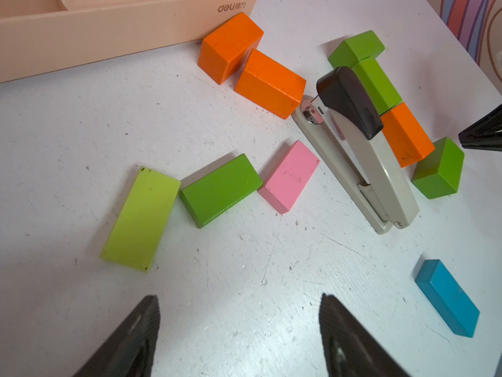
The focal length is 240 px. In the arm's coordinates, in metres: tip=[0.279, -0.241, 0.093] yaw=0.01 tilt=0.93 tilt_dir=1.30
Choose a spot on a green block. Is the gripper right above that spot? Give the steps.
Green block: pixel (209, 197)
Spot straight below the gripper: (198, 299)
Gap right in the picture ≈ 0.002 m
Gap up in the picture ≈ 0.064 m
Picture right, in the arm's axes = (cos(yaw), sin(yaw)) = (cos(0.01), sin(0.01)) = (1.000, 0.010)
Picture up, in the arm's axes = (-sin(yaw), cos(yaw)) = (-0.010, 1.000)
Move = gap right × picture right + gap up × picture up = 0.002 × (1.000, 0.010) + 0.064 × (-0.010, 1.000) = (0.001, 0.064) m
New position = tip + move = (0.279, -0.241) + (0.001, 0.064) = (0.280, -0.177) m
Length of the move = √(0.001² + 0.064²) = 0.064 m
Lined up (within 0.02 m)? 0.064 ≥ 0.02, so no
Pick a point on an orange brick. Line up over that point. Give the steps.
Orange brick: pixel (228, 46)
Spot straight below the gripper: (198, 299)
Gap right in the picture ≈ 0.008 m
Gap up in the picture ≈ 0.187 m
Picture right, in the arm's axes = (cos(yaw), sin(yaw)) = (cos(0.01), sin(0.01)) = (1.000, 0.010)
Picture up, in the arm's axes = (-sin(yaw), cos(yaw)) = (-0.010, 1.000)
Move = gap right × picture right + gap up × picture up = 0.008 × (1.000, 0.010) + 0.187 × (-0.010, 1.000) = (0.006, 0.187) m
New position = tip + move = (0.279, -0.241) + (0.006, 0.187) = (0.285, -0.054) m
Length of the move = √(0.006² + 0.187²) = 0.187 m
Lined up to begin with (within 0.02 m)? 0.187 ≥ 0.02, so no
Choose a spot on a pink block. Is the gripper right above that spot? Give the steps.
Pink block: pixel (280, 191)
Spot straight below the gripper: (198, 299)
Gap right in the picture ≈ 0.061 m
Gap up in the picture ≈ 0.074 m
Picture right, in the arm's axes = (cos(yaw), sin(yaw)) = (cos(0.01), sin(0.01)) = (1.000, 0.010)
Picture up, in the arm's axes = (-sin(yaw), cos(yaw)) = (-0.010, 1.000)
Move = gap right × picture right + gap up × picture up = 0.061 × (1.000, 0.010) + 0.074 × (-0.010, 1.000) = (0.060, 0.075) m
New position = tip + move = (0.279, -0.241) + (0.060, 0.075) = (0.339, -0.166) m
Length of the move = √(0.060² + 0.075²) = 0.096 m
Lined up (within 0.02 m)? 0.096 ≥ 0.02, so no
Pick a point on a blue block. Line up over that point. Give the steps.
Blue block: pixel (435, 282)
Spot straight below the gripper: (198, 299)
Gap right in the picture ≈ 0.217 m
Gap up in the picture ≈ 0.010 m
Picture right, in the arm's axes = (cos(yaw), sin(yaw)) = (cos(0.01), sin(0.01)) = (1.000, 0.010)
Picture up, in the arm's axes = (-sin(yaw), cos(yaw)) = (-0.010, 1.000)
Move = gap right × picture right + gap up × picture up = 0.217 × (1.000, 0.010) + 0.010 × (-0.010, 1.000) = (0.217, 0.012) m
New position = tip + move = (0.279, -0.241) + (0.217, 0.012) = (0.496, -0.229) m
Length of the move = √(0.217² + 0.012²) = 0.217 m
Lined up to begin with (within 0.02 m)? 0.217 ≥ 0.02, so no
